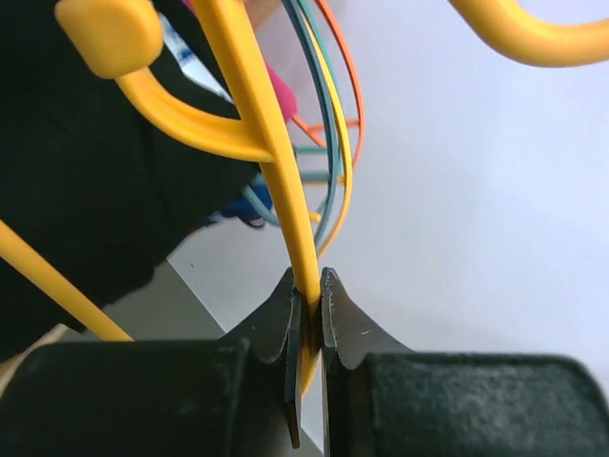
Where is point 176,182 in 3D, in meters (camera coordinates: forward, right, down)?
(0.188, -0.067, -0.024)

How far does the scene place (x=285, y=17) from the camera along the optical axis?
483mm

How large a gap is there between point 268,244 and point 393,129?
26.8 centimetres

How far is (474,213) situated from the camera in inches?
19.95

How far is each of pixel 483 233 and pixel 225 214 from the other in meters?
0.386

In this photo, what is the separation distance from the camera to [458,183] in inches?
19.61

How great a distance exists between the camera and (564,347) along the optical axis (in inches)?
21.06

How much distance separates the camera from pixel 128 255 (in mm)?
200

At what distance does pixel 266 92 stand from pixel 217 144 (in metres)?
0.015

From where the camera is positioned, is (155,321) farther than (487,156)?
Yes

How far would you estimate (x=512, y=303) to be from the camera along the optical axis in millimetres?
536

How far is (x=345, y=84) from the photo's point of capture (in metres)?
0.484

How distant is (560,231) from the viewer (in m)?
0.481

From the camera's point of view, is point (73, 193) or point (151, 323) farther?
point (151, 323)

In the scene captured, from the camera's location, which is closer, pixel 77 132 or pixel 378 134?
pixel 77 132

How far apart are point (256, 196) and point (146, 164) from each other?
0.077 m

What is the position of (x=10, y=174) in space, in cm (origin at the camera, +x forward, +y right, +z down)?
(17.5, -14.2, -2.6)
